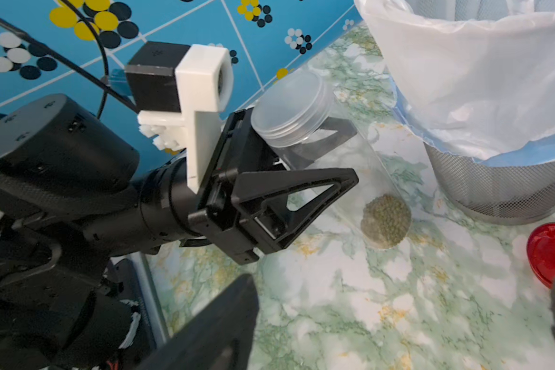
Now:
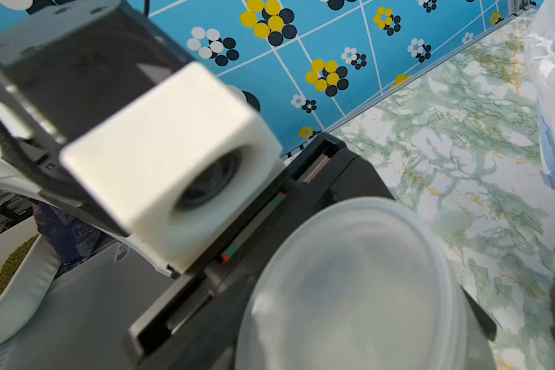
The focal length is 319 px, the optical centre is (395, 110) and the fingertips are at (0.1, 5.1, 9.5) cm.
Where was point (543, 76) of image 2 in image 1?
[362, 5]
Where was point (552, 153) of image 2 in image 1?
[396, 89]
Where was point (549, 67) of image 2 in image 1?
out of view
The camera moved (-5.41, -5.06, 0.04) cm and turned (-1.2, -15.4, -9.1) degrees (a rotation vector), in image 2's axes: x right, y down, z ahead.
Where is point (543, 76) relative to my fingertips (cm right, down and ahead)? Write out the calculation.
In image 1: (362, 5)
Lens distortion: small
Corrected for the turn = (362, 5) rotated by (1.2, 15.4, 9.1) degrees = (466, -1)
Parallax in x = 466 − 543 = -77 px
Pixels from centre = 466 − 395 = 71 px
Depth = (focal length × move right − pixels from centre × move ahead) ÷ parallax = (319 × (-5.41) − 71 × 0.04) ÷ (-77) = (-1725.79 − 2.84) ÷ (-77) = -1728.63 ÷ (-77) = 22.4 cm
Right of the camera ≈ 10.4 cm
Down from the camera ≈ -2.2 cm
Offset = (right, down, depth) − fingertips = (10.4, -2.2, 22.4) − (0.1, 5.1, 9.5) = (10.3, -7.3, 12.9) cm
Is that point where the fingertips would close? no
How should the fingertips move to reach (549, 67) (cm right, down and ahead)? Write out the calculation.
In image 1: out of view, so can't triangulate
Estimated depth ≈ 22.5 cm
Right of the camera ≈ 10.8 cm
Down from the camera ≈ -2.8 cm
Offset = (right, down, depth) − fingertips = (10.8, -2.8, 22.5) − (0.1, 5.1, 9.5) = (10.7, -7.9, 13.0) cm
Is that point where the fingertips would close? no
